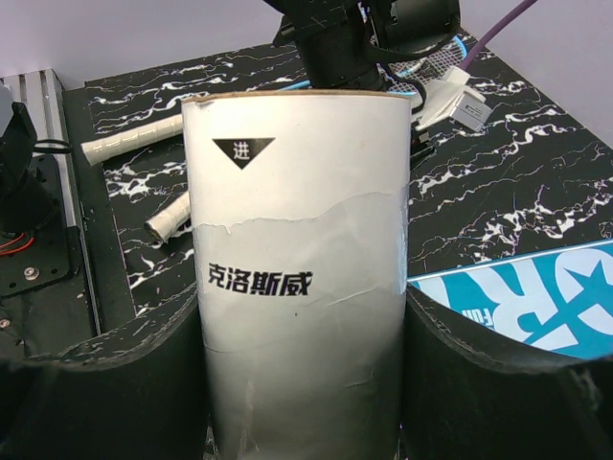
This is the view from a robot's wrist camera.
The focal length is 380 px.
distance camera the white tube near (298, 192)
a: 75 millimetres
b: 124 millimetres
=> a
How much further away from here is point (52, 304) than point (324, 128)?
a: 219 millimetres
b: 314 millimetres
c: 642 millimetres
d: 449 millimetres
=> b
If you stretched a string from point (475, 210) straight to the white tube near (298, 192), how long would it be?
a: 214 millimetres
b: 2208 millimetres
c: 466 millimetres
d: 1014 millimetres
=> c
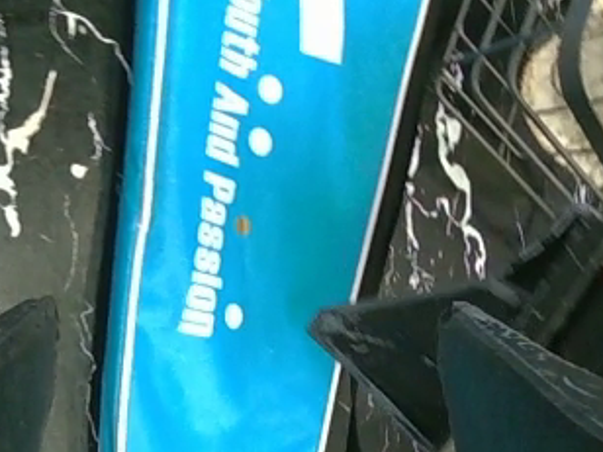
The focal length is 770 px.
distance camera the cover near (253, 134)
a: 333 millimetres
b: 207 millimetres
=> a
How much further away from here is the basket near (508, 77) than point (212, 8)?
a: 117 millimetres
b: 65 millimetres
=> a
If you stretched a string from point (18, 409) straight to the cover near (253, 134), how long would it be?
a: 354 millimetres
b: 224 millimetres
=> b
